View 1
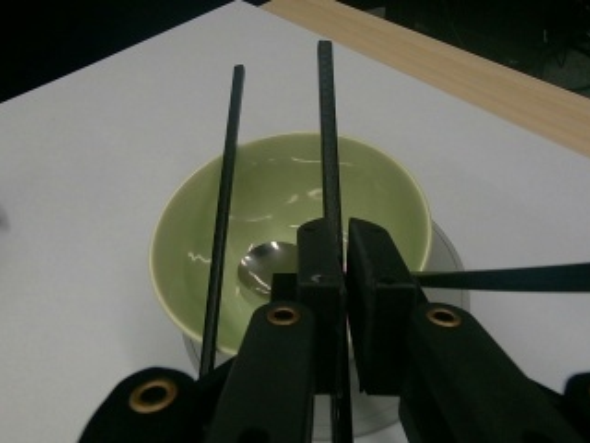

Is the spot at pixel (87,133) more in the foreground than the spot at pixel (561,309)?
No.
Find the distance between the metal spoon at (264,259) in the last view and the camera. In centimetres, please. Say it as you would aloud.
Twenty-two centimetres.
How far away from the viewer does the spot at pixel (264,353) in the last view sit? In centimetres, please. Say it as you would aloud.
Six centimetres.
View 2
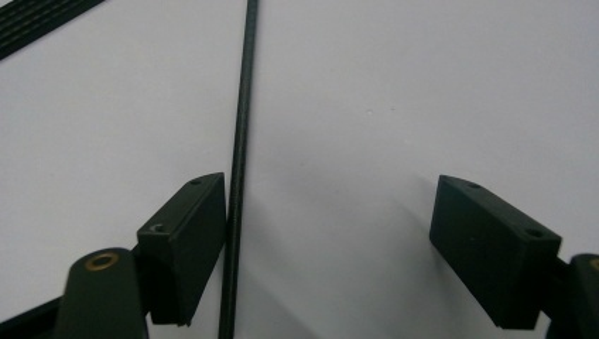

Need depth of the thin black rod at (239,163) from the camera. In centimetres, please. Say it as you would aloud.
Twelve centimetres.
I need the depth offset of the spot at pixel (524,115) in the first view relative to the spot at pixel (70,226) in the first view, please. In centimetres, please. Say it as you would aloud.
Five centimetres.
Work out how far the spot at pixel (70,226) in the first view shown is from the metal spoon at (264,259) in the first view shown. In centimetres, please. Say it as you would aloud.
Sixteen centimetres.
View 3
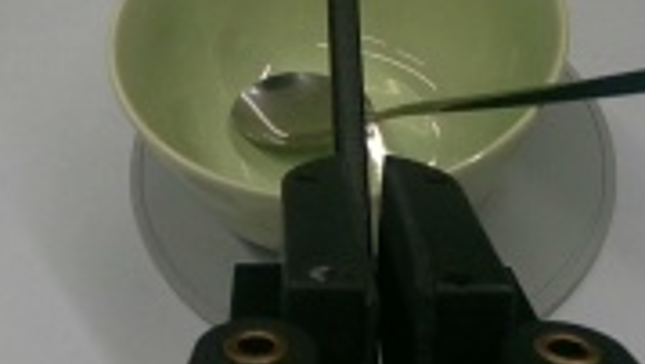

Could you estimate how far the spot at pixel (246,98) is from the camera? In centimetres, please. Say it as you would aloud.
Twenty-six centimetres.
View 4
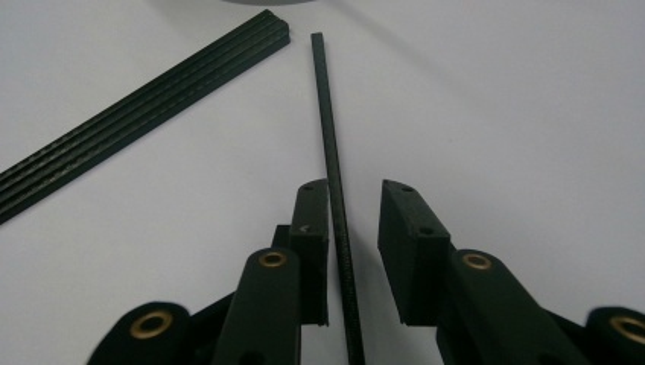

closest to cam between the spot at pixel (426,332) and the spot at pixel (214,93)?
The spot at pixel (426,332).
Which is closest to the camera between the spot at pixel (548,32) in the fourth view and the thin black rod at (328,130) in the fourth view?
The thin black rod at (328,130) in the fourth view.
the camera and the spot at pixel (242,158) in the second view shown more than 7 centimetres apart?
Yes.
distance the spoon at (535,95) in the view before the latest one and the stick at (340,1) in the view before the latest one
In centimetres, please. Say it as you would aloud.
Eight centimetres.
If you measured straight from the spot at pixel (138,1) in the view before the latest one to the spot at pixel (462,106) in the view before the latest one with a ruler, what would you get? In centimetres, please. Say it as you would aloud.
Ten centimetres.
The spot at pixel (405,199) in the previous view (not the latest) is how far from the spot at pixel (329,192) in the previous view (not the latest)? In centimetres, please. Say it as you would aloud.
One centimetre.
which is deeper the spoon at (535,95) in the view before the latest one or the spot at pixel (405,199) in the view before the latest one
The spoon at (535,95) in the view before the latest one.
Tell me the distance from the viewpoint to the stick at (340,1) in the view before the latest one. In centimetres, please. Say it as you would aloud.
Thirteen centimetres.
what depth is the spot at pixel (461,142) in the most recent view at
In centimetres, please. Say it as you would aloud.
Fourteen centimetres.
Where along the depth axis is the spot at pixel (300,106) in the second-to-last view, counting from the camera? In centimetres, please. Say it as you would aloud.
Twenty-six centimetres.
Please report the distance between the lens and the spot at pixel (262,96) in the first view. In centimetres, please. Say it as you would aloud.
Thirty-six centimetres.
